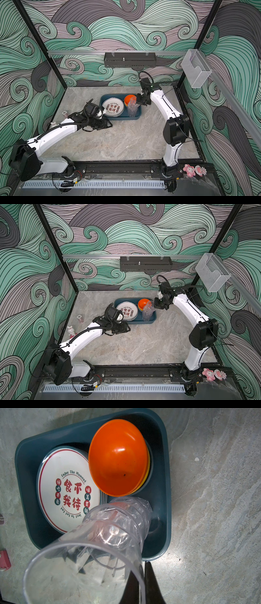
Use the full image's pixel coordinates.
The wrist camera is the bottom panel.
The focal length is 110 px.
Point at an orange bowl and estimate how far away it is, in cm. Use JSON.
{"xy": [118, 457], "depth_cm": 20.6}
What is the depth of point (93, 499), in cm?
26.1
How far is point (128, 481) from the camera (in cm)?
21.2
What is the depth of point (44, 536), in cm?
29.5
